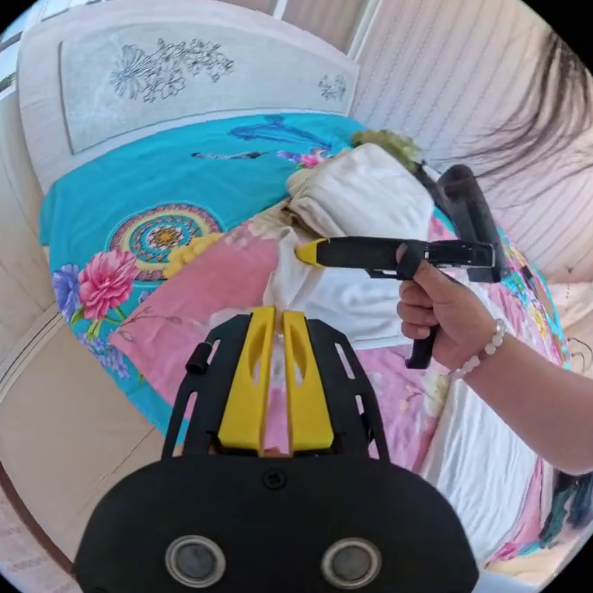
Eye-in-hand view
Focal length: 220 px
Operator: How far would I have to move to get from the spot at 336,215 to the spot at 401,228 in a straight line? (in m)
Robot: About 0.148 m apart.
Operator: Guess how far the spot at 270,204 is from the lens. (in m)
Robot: 0.517 m, roughly.
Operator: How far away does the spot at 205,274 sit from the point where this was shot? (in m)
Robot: 0.343 m from the camera.
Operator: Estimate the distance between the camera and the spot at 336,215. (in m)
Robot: About 0.395 m from the camera.
